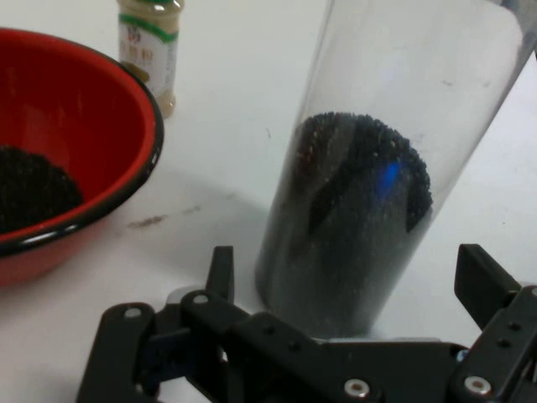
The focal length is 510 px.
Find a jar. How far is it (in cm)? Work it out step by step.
Position in the image: (370, 201)
Edges: (294, 132), (457, 178)
Size in pixels = sqrt((457 - 294)^2 + (178 - 132)^2) = 169 px
True size: about 6.2 cm
Distance = focal length * true size / size in pixels = 510 * 6.2 / 169 = 18.7 cm
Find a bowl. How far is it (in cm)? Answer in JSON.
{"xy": [76, 159], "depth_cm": 27.0}
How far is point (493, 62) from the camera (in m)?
0.146
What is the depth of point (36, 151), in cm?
27.4
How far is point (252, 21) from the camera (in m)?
0.484
